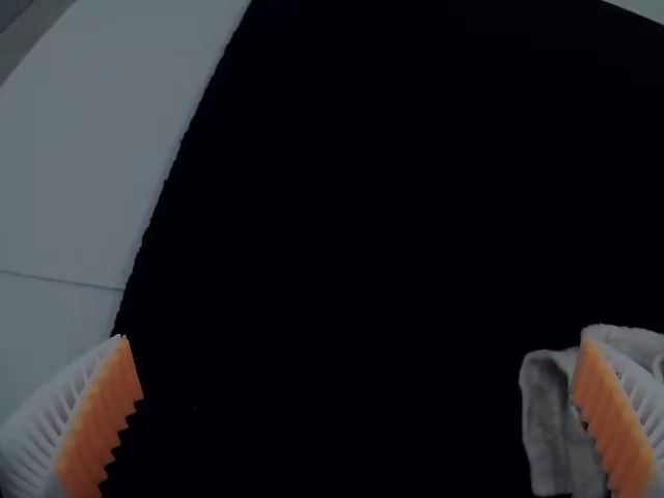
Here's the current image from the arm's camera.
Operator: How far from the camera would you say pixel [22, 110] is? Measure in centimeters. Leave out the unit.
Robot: 35
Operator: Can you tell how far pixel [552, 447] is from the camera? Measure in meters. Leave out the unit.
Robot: 0.23
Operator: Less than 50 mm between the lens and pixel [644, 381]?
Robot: No
